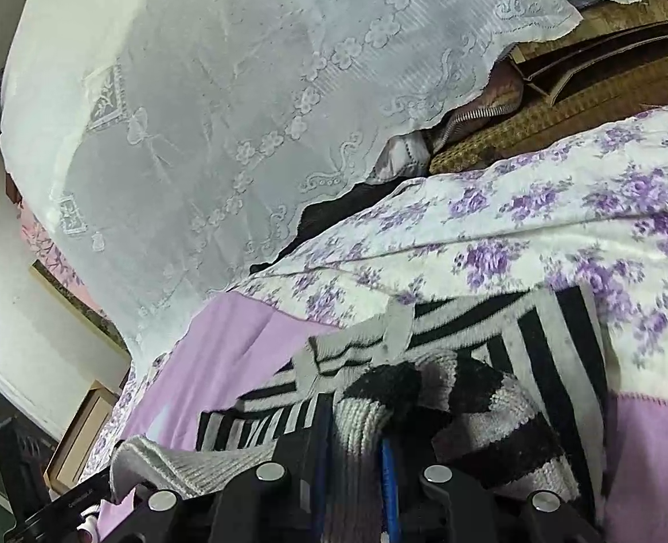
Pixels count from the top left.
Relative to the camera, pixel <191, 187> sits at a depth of 70.0 cm.
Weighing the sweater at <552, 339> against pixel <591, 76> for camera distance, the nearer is the sweater at <552, 339>.
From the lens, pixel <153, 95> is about 57.7 cm away.
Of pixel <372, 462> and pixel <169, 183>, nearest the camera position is pixel <372, 462>.
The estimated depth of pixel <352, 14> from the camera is 37.8 cm.
